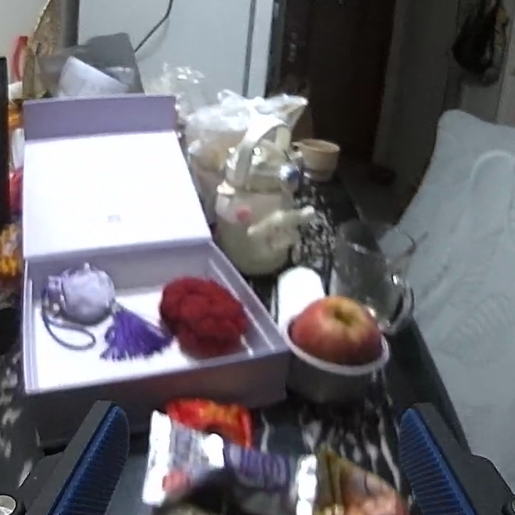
[request] Right or left: which direction should I push the box at (111,199) to widen its gap from the photo's centre line?
[reply] left
[request] With image x growing to the right, if the target is the red apple and the gripper is at the tassel, is the error (target x minus gripper x) positive or negative?
[reply] positive
[request] To move the view from the tassel over to the red apple, should the frame pan right or left?
[reply] right
